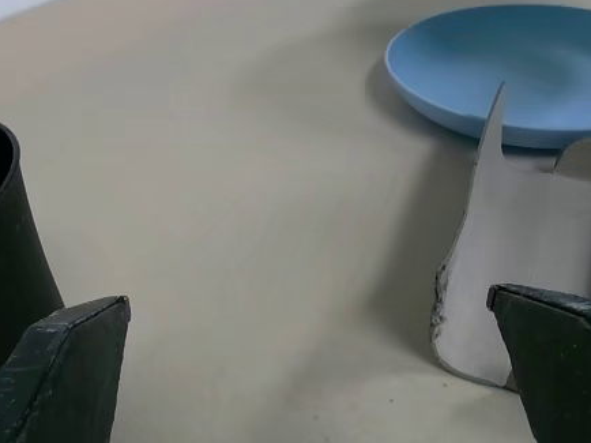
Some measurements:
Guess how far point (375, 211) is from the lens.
Looks like 0.278 m.
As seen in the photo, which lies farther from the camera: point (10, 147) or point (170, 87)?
The more distant is point (170, 87).
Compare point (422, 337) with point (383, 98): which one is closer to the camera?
Point (422, 337), by the look of it.
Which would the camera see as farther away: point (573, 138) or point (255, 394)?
Farther: point (573, 138)
